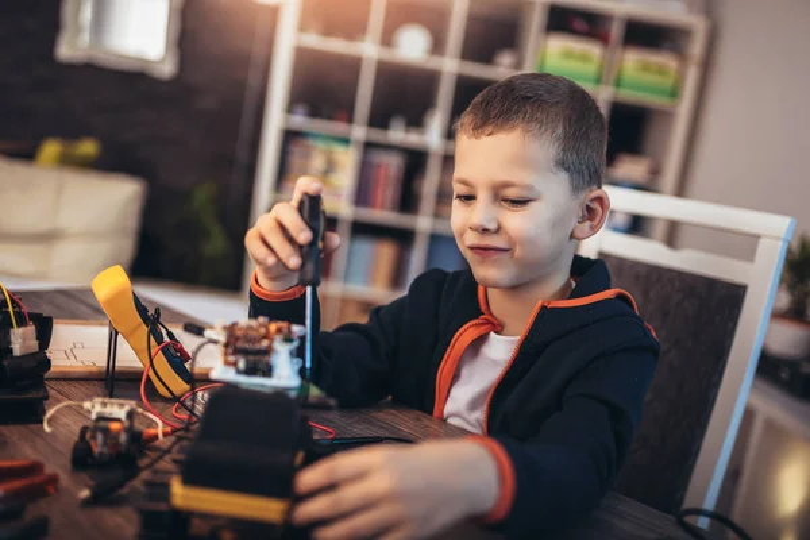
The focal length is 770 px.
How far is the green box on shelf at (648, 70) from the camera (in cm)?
389.1
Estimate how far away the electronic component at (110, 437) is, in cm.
71.7
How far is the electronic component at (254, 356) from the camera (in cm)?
69.6
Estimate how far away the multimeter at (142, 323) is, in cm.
91.9
